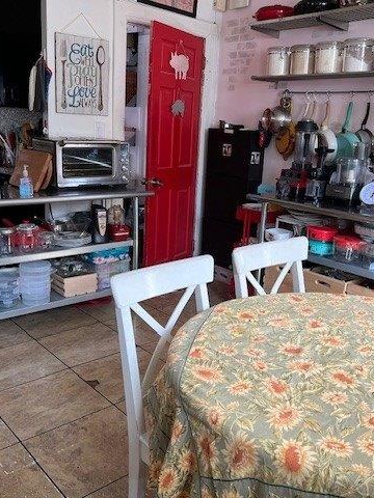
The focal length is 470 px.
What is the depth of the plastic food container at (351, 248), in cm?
305.1
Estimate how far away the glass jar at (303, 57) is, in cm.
353.5
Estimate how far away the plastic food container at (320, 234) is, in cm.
318.0
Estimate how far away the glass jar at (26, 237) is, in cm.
308.6
